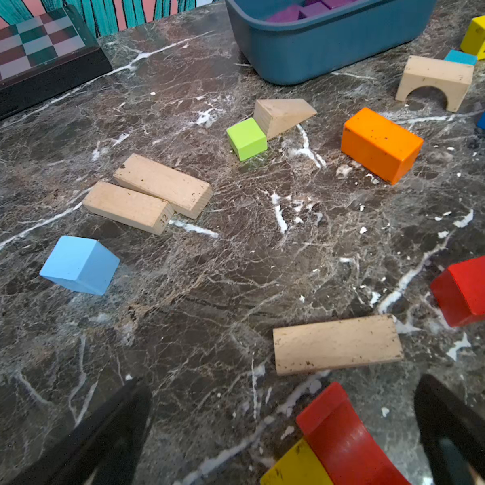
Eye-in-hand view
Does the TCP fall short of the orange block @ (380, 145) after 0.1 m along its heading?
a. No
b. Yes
b. Yes
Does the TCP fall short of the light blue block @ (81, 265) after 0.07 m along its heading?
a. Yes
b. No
a. Yes
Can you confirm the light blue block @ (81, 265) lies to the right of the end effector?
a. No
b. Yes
a. No
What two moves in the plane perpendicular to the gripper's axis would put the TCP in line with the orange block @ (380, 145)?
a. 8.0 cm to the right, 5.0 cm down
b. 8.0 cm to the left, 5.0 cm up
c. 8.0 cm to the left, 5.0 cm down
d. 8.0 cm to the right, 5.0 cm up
d. 8.0 cm to the right, 5.0 cm up
